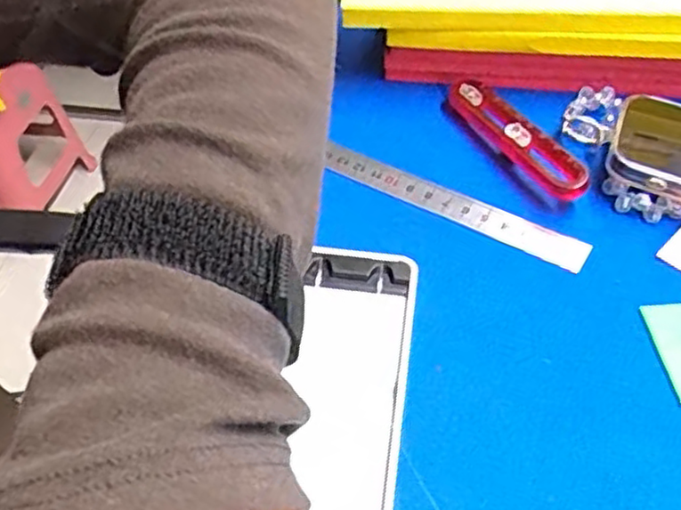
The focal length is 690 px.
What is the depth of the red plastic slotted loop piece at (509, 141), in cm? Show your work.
Opposite edges: (450, 86), (583, 194)
Actual size ≈ 9.0 cm
Apparent size = √((583 − 450)² + (194 − 86)²) = 171 px
Depth = focal length × actual size ÷ apparent size = 690 × 9.0 ÷ 171 = 36.3 cm
